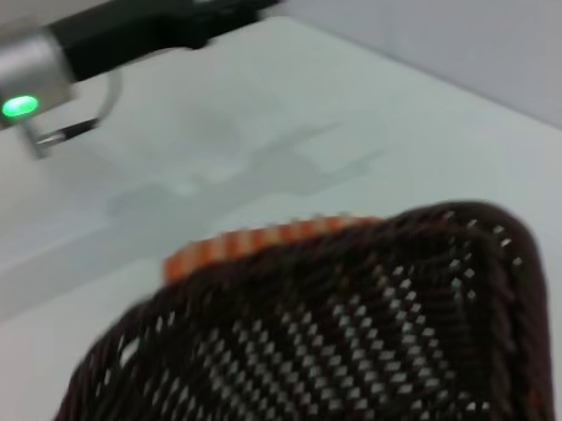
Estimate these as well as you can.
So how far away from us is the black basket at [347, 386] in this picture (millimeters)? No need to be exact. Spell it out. Three hundred fifty-four millimetres.
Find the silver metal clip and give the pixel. No silver metal clip in view.
